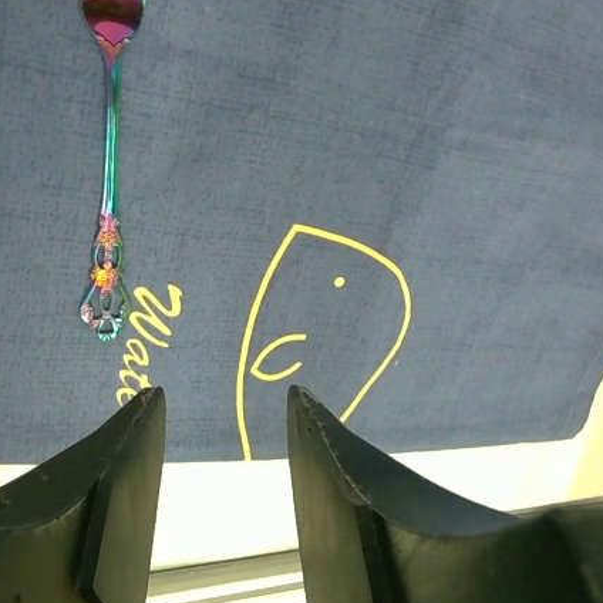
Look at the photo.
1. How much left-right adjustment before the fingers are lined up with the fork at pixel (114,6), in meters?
left: 0.047
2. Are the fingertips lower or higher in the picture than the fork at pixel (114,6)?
lower
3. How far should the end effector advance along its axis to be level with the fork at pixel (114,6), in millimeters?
166
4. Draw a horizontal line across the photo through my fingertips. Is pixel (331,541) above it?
no
